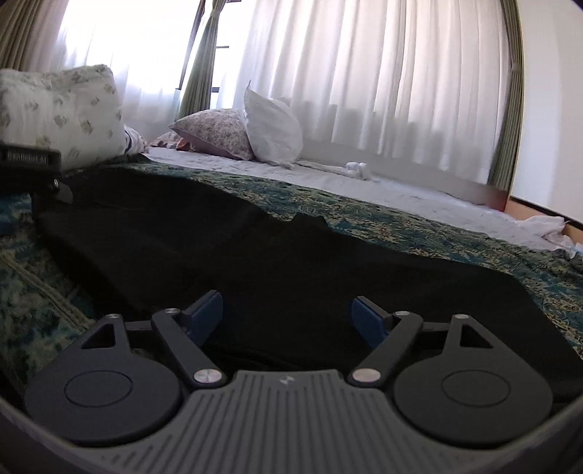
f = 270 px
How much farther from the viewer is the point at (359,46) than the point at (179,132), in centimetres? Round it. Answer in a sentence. The depth of the point at (359,46) exceeds that of the point at (179,132) by 29cm.
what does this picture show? it's a close view of a dark garment-like cloth lying on a patterned bed, with a gripper in front and a curtained window behind.
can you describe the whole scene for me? a dark piece of cloth, maybe clothing, is spread across a bed with a dark green patterned cover. there are pillows and some white fabric toward the back, with pale curtains over a bright window behind them. dark gripper parts show along the bottom edge.
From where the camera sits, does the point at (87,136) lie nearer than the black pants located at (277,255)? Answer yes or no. No
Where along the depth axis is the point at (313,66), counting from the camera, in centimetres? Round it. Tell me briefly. The camera depth at the point at (313,66) is 152cm.
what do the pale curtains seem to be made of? they look like a thin, sheer fabric.
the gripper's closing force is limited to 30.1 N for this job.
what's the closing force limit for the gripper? it's limited to 30.1 N.
